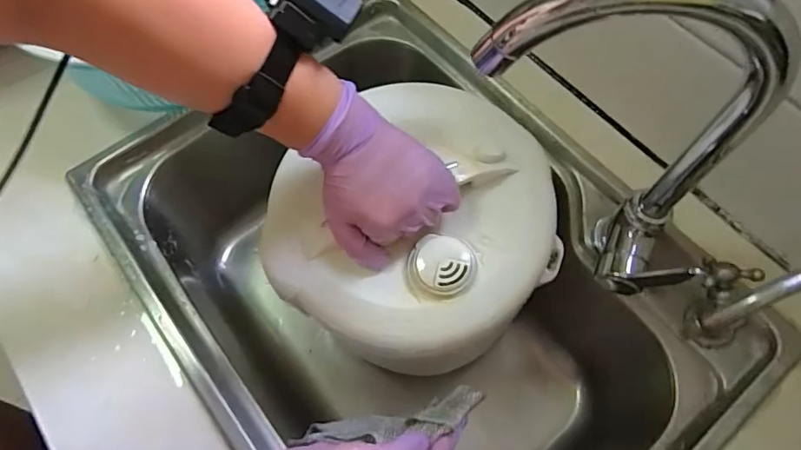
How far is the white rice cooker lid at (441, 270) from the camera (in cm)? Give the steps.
Edge pixels: (259, 240), (562, 241)
Real size ~ 26.3 cm
Size in pixels = sqrt((562 - 259)**2 + (241 - 240)**2) = 303 px
Focal length ~ 510 px
Distance = focal length * real size / size in pixels = 510 * 26.3 / 303 = 44.3 cm
